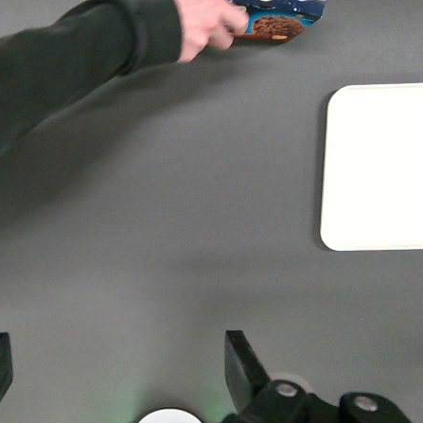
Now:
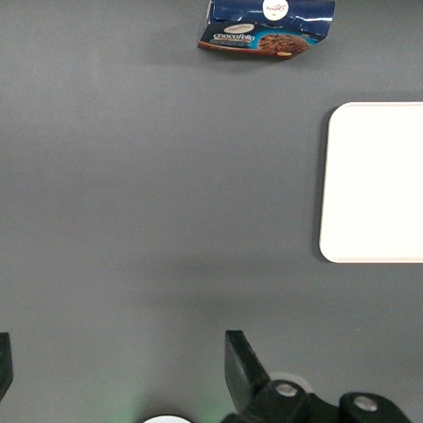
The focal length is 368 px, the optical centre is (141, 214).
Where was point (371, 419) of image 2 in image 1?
on the gripper
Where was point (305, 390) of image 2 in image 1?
on the gripper
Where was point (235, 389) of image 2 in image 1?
on the gripper
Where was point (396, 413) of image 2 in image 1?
on the gripper
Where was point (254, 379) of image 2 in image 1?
on the gripper
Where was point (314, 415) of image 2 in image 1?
on the gripper
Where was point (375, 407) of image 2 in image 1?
on the gripper
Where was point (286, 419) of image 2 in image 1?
on the gripper
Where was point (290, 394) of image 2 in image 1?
on the gripper
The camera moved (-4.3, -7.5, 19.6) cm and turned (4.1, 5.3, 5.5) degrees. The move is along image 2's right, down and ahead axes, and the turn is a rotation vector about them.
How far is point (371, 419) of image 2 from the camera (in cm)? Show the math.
In image 1: it moves with the camera, so can't triangulate
Depth by eye ≈ 8.8 cm
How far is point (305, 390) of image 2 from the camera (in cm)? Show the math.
In image 1: it moves with the camera, so can't triangulate
Depth by eye ≈ 10.4 cm
